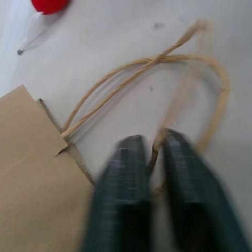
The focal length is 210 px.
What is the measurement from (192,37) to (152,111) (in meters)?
0.051

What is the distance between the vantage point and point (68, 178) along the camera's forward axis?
0.114 metres

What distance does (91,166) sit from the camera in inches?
4.74

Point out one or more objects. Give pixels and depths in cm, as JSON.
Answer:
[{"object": "handle", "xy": [214, 64], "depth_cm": 10.5}]

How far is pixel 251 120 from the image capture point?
0.089 metres

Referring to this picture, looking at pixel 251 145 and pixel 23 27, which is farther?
pixel 23 27

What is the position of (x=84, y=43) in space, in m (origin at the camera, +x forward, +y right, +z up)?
(0.179, -0.035, 0.071)

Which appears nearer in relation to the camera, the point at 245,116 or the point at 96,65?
the point at 245,116

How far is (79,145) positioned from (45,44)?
0.448 feet

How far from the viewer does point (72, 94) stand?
0.157 m

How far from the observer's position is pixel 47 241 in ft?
0.310

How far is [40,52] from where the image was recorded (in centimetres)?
21.4

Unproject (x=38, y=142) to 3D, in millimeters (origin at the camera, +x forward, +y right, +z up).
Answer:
(131, -55, -10)

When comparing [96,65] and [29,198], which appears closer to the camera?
[29,198]

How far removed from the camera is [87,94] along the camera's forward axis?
0.480 feet

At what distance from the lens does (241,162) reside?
84 mm

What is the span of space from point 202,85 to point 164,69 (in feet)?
0.087
